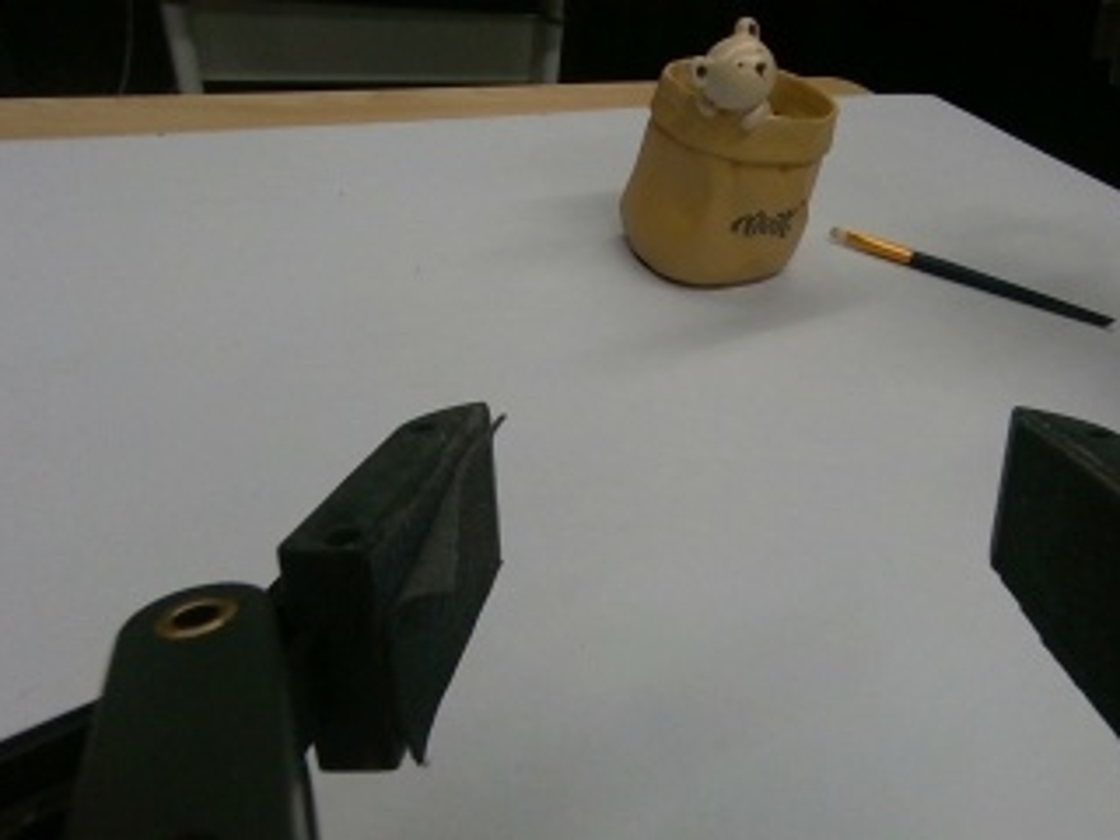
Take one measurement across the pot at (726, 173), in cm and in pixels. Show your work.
Physical size ~ 7.5 cm
Edges: (646, 130), (813, 181)
Apparent size = sqrt((813 - 646)**2 + (181 - 130)**2) = 175 px
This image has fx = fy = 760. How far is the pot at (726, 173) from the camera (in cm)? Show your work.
Depth = focal length * physical size / apparent size = 760 * 7.5 / 175 = 32.6 cm
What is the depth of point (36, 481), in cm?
20.0
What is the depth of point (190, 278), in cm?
27.7
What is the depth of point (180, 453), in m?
0.22
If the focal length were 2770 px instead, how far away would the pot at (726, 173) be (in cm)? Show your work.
Depth = focal length * physical size / apparent size = 2770 * 7.5 / 175 = 118.7 cm
